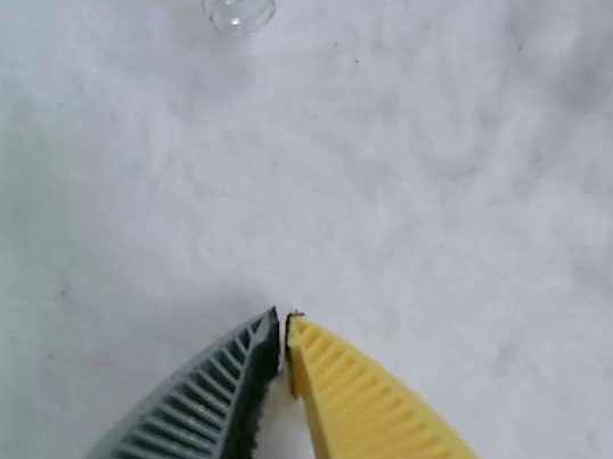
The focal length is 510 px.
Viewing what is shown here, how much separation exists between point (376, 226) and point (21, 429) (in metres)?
0.117

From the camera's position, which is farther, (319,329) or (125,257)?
(125,257)

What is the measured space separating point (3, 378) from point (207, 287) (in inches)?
2.63

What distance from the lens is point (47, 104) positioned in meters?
0.164

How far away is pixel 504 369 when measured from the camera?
0.424 ft

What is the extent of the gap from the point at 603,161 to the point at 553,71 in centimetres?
2.8

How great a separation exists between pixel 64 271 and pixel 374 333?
92mm

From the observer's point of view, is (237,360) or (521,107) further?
(521,107)

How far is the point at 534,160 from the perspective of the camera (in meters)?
0.138

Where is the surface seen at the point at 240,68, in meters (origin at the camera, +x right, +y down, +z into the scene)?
(-0.020, -0.048, 0.156)

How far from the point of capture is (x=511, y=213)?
136 mm

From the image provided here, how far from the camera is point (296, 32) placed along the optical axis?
15.5cm

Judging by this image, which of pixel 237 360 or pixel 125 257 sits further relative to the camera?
pixel 125 257

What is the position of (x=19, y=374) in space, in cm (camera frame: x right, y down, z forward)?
(-8.3, 4.2, 15.0)

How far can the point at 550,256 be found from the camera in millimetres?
133

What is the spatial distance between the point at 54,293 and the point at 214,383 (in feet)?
0.253

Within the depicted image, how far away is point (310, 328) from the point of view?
0.122 meters

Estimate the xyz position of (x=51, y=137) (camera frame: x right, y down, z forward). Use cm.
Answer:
(-7.9, -2.9, 16.2)

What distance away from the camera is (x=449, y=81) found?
145 millimetres

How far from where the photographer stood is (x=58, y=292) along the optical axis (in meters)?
0.152

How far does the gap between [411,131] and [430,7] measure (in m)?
0.038
